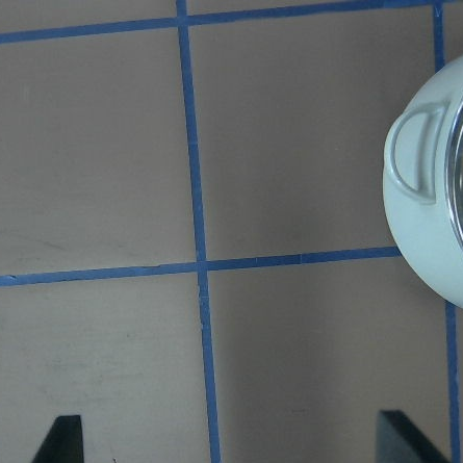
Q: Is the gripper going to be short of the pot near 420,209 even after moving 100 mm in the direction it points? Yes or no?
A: yes
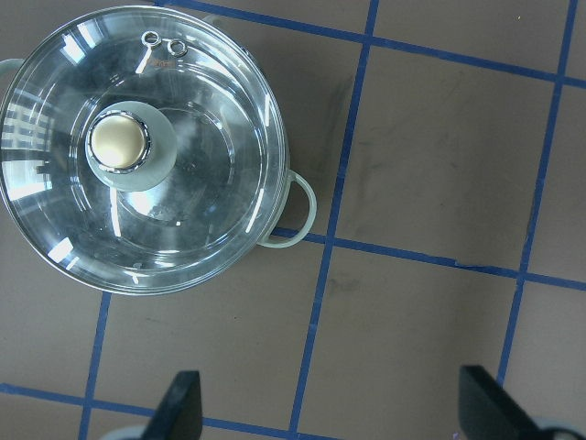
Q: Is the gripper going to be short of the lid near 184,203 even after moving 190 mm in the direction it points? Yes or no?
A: yes
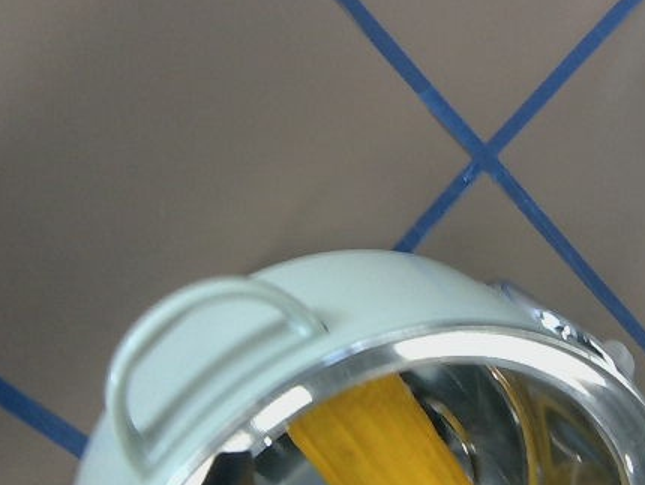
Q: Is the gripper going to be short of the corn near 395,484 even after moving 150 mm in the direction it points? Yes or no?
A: no
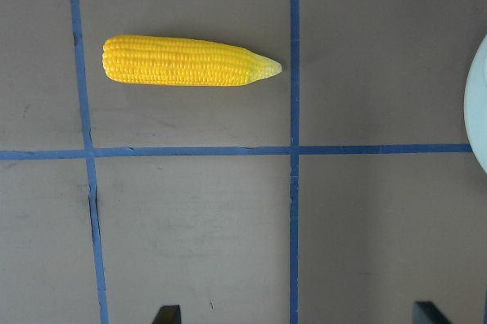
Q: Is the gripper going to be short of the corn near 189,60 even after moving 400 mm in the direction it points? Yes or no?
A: no
